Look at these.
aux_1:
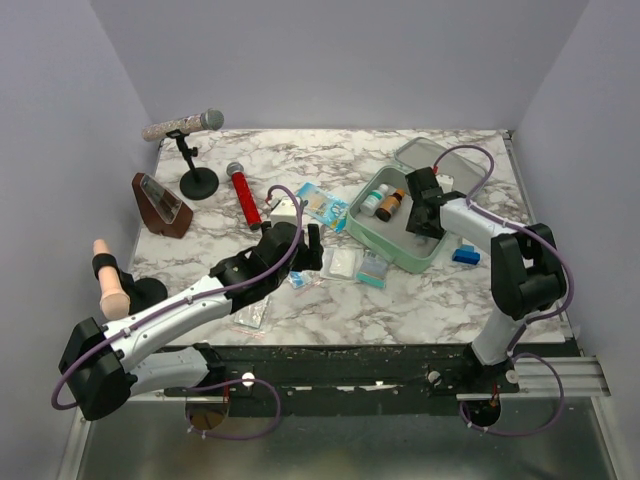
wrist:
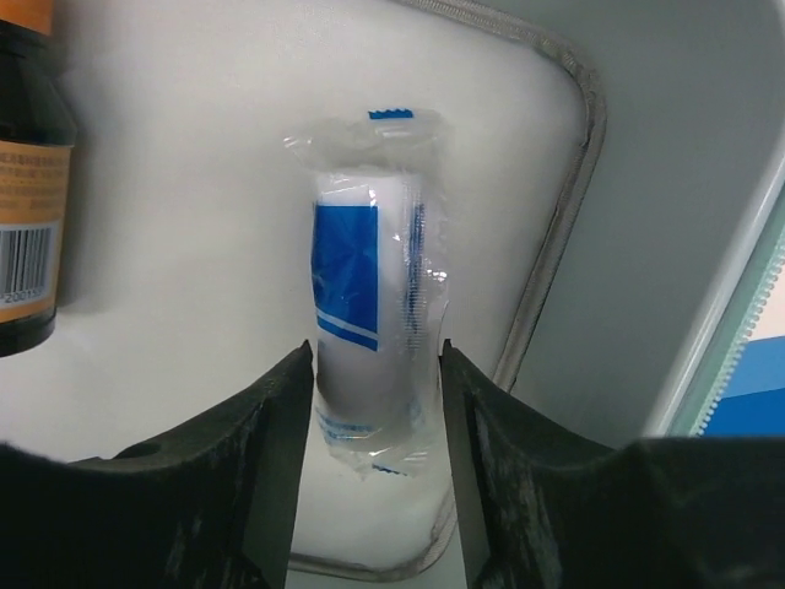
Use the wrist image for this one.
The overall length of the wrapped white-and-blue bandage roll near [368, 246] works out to 11.0 centimetres.
